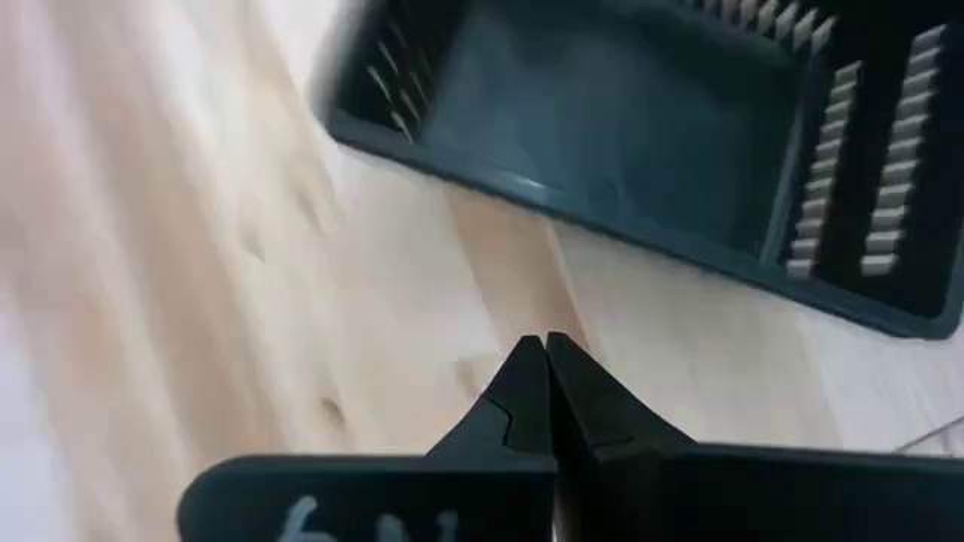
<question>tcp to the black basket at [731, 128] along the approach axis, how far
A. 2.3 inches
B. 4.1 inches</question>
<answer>B</answer>
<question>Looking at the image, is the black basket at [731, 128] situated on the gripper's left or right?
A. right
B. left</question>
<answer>A</answer>
